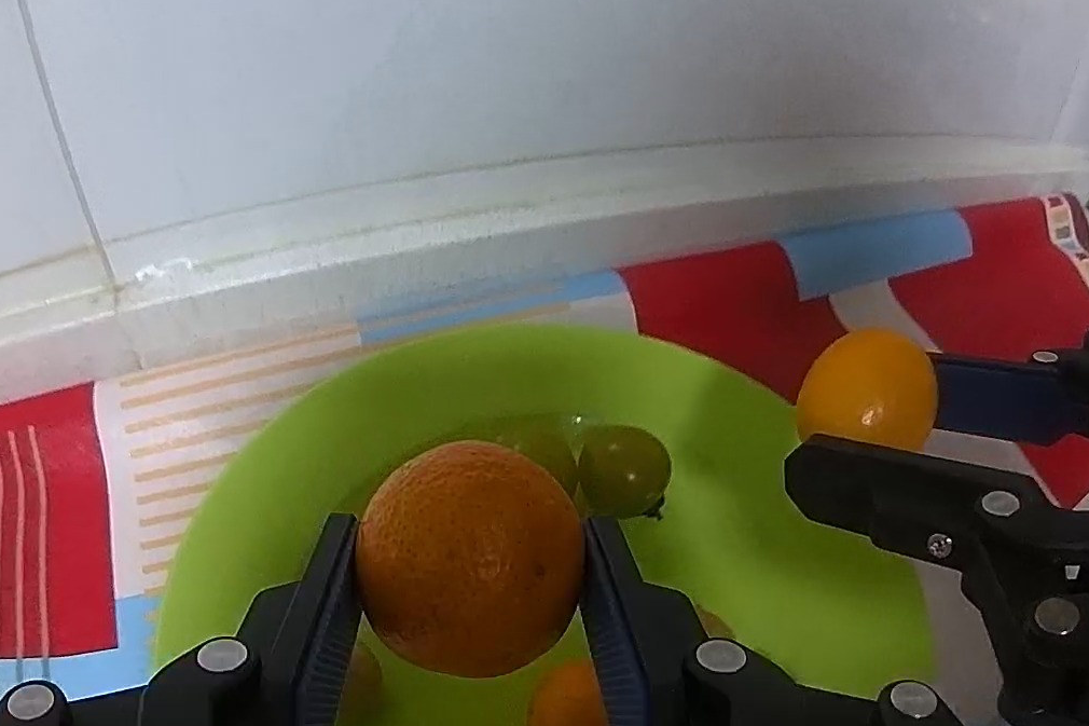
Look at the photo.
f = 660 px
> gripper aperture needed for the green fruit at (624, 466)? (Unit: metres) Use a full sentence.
The green fruit at (624, 466) has a width of 0.028 metres.
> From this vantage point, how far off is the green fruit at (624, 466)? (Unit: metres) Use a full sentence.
The green fruit at (624, 466) is at a depth of 0.185 metres.
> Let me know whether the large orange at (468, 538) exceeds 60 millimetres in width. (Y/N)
N.
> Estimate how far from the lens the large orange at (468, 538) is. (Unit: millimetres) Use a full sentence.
The estimated depth of the large orange at (468, 538) from the camera is 93 millimetres.
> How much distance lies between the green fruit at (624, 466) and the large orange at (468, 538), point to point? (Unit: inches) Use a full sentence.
As the crow flies, the green fruit at (624, 466) to the large orange at (468, 538) is 4.0 inches.
